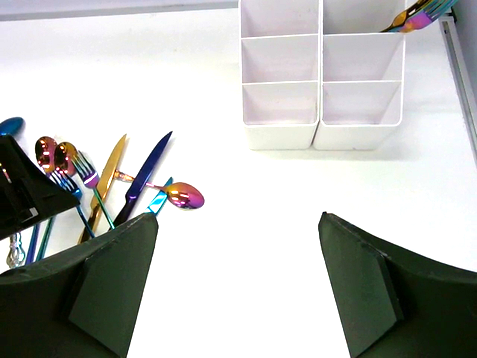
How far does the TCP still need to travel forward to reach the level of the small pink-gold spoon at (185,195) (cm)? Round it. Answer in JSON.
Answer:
{"answer_cm": 16}
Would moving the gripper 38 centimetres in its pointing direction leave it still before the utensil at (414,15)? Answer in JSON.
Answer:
{"answer": false}
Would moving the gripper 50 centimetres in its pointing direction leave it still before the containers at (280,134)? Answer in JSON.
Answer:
{"answer": false}
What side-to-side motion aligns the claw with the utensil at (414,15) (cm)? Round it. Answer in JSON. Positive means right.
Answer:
{"right_cm": 19}
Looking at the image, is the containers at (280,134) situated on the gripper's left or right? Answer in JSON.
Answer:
{"answer": "right"}
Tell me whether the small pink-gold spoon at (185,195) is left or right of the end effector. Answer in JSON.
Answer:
{"answer": "left"}
